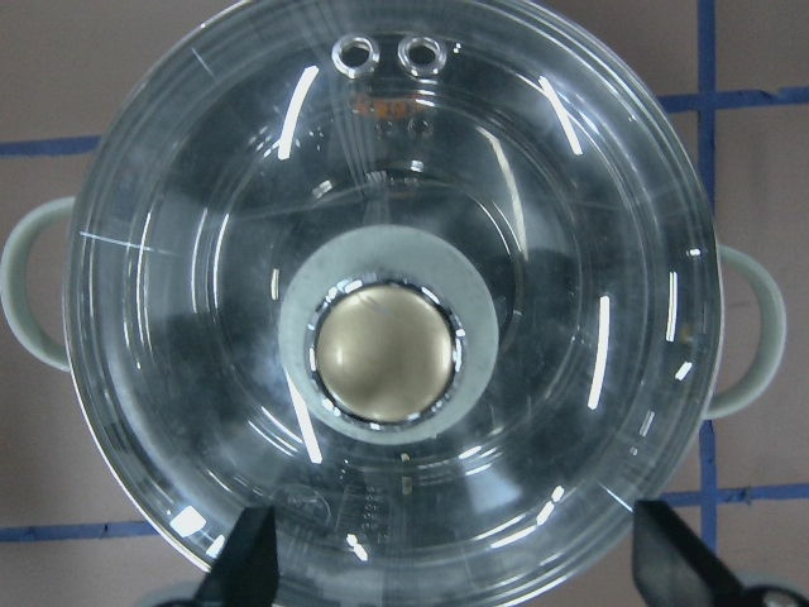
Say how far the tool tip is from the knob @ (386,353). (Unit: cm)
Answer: 4.7 cm
